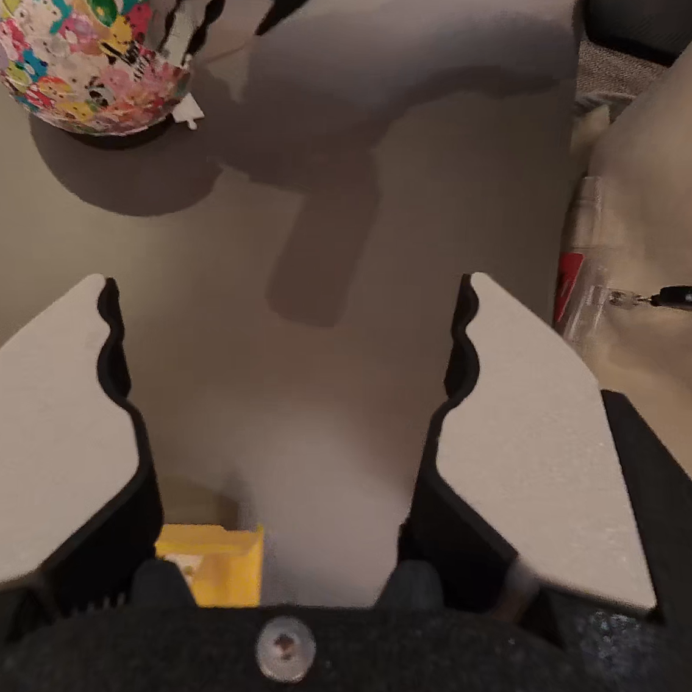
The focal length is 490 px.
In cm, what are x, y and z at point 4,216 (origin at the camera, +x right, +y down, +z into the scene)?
(-21.7, -8.3, 28.2)

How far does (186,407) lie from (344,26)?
0.313 metres

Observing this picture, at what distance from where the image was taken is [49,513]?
0.209ft

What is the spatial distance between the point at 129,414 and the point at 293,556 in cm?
25.8

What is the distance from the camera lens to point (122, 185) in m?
0.305

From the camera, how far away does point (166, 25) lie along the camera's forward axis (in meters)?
0.223

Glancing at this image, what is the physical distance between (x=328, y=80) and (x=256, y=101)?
0.194 ft

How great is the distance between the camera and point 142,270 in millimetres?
303

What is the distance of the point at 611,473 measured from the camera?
7.8cm

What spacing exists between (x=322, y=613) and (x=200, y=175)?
1.050 feet

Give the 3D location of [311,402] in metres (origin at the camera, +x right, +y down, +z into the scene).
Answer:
(-0.025, 0.035, 0.324)

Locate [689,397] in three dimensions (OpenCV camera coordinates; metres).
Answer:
(0.209, 0.029, 0.335)

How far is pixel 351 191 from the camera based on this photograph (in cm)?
35.1

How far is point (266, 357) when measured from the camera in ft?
1.047

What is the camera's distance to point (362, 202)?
353 mm

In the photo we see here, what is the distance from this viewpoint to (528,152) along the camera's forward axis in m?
0.398
